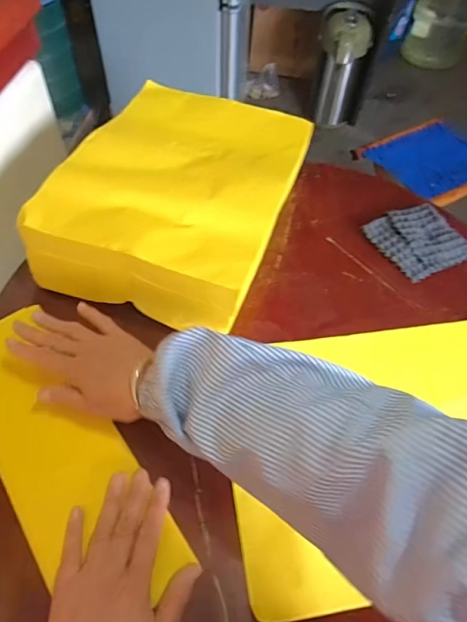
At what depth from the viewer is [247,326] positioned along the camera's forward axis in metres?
0.554

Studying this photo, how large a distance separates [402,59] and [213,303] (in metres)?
2.311

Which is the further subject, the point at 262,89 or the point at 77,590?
the point at 262,89

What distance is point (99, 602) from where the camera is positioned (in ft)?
1.121

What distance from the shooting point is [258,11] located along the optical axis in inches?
69.94

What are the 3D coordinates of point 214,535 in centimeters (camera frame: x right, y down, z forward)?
(-1.8, 21.2, 40.3)

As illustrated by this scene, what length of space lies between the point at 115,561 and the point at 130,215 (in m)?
0.344

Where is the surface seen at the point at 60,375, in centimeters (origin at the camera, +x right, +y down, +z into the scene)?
(-17.6, 6.5, 43.0)

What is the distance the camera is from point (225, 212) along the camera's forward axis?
49.2 cm

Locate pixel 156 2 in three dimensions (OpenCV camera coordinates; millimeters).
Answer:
(-196, -783, 1061)

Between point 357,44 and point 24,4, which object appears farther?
point 357,44

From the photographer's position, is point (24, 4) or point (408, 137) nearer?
point (24, 4)

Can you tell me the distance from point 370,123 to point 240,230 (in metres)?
1.570

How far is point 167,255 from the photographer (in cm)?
46.0

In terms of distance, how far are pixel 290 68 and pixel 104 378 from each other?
1919 mm

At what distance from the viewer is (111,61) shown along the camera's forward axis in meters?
1.158

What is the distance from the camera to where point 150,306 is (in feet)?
1.680

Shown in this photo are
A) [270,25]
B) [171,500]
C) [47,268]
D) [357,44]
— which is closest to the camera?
[171,500]

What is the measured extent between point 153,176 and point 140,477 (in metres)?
0.349

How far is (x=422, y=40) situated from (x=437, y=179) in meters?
1.405

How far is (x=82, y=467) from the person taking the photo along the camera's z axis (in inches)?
17.00

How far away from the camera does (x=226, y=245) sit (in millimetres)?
472

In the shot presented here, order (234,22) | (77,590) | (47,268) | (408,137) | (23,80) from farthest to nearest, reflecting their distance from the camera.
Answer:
(408,137), (234,22), (23,80), (47,268), (77,590)
